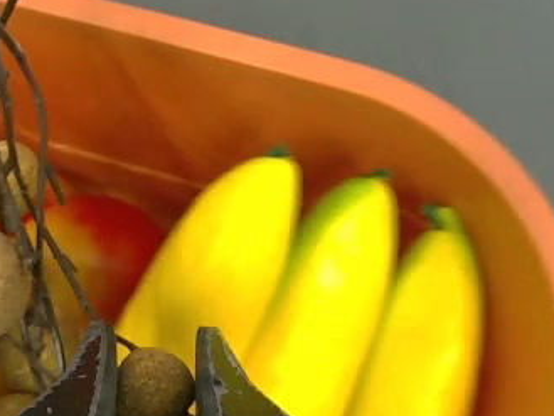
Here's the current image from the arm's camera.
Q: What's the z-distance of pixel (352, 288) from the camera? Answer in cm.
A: About 17.7cm
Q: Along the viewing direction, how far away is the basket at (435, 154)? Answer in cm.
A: About 17.9cm
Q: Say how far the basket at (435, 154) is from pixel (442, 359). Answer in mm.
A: About 56mm
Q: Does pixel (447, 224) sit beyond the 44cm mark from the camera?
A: No
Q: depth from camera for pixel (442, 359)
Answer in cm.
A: About 18.6cm
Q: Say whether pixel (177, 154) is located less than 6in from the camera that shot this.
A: No
